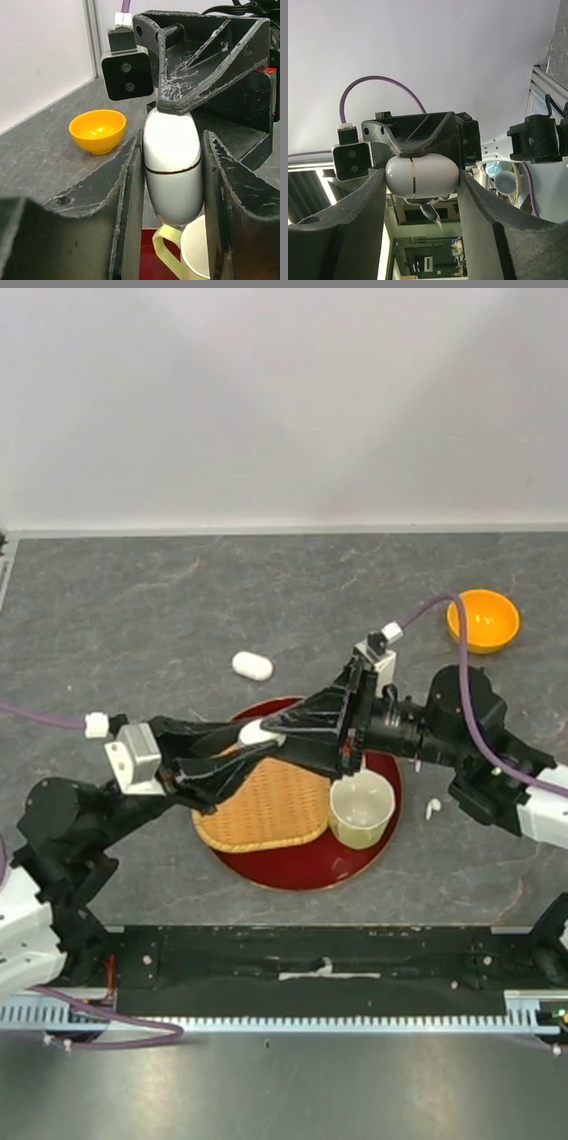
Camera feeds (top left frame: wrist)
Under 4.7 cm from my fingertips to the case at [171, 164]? Yes.
